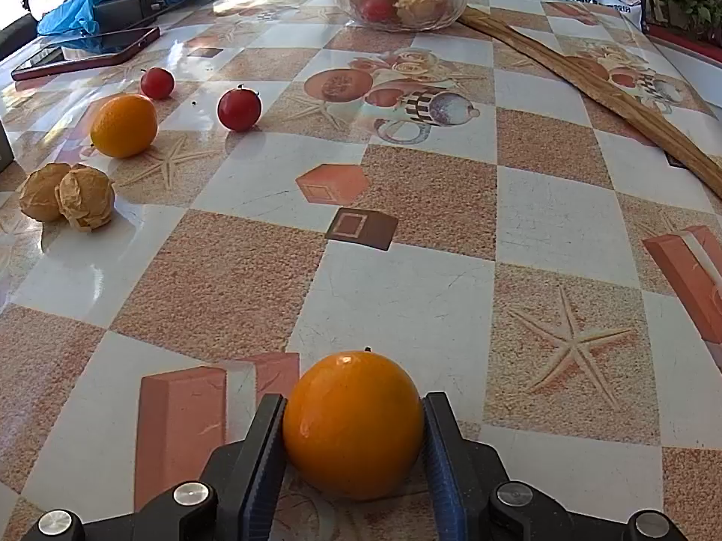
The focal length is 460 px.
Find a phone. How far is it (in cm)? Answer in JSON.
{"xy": [102, 49], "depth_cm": 34.2}
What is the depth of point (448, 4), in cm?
30.7
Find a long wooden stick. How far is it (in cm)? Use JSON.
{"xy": [552, 58], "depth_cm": 29.1}
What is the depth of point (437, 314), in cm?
15.0
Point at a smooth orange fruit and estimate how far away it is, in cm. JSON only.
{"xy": [352, 413], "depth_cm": 9.7}
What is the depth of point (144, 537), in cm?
6.2
